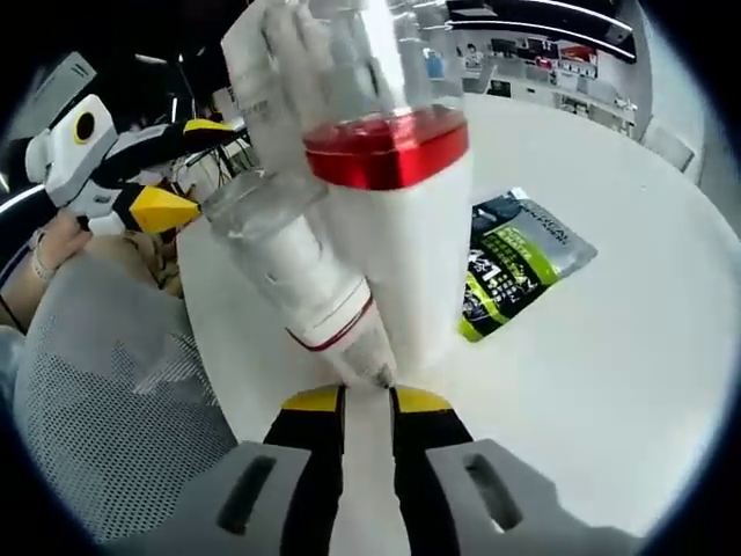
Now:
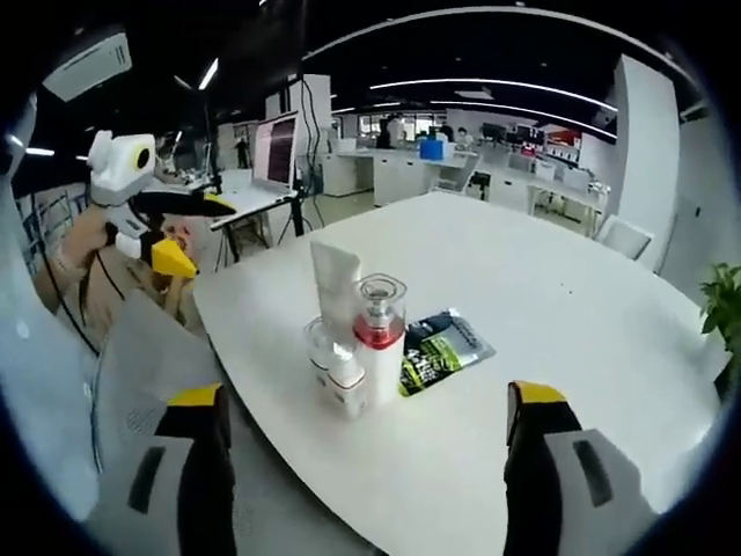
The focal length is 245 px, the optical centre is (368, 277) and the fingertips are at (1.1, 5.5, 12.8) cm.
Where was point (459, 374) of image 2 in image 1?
[554, 290]
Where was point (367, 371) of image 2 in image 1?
[373, 278]
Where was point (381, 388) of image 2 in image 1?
[424, 315]
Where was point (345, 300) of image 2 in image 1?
[290, 111]
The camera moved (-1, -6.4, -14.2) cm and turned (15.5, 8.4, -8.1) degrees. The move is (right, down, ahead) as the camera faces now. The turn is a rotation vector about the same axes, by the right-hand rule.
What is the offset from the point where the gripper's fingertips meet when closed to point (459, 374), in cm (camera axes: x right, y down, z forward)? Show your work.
Match in image 1: (554, 290)
Lens distortion: too large to triangulate
Depth by eye ≈ 29.1 cm
Right of the camera ≈ 12.1 cm
Down from the camera ≈ 13.0 cm
Offset = (right, down, depth) - fingertips = (12.1, 13.0, 29.1) - (1.1, 5.5, 12.8) = (11.0, 7.5, 16.3) cm
Between the fingers? no
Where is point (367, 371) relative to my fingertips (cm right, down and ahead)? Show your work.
Match in image 1: (373, 278)
Lens distortion: small
With the camera's turn undone = (373, 278) rotated by (-15.5, -8.4, 8.1) degrees = (331, 344)
Shift in x = 331 - 367 = -36 px
Pixels from centre = 331 - 368 = -37 px
Depth = (focal length · move right - pixels from centre · move ahead) / shift = (245 · (-1) - (-37) · (-14.2)) / (-36) = (-245 - 525.4) / (-36) = -770.4 / (-36) = 21.4 cm
Right of the camera ≈ -0.1 cm
Down from the camera ≈ 8.7 cm
Offset = (right, down, depth) - fingertips = (-0.1, 8.7, 21.4) - (1.1, 5.5, 12.8) = (-1.2, 3.2, 8.6) cm
Between the fingers? no
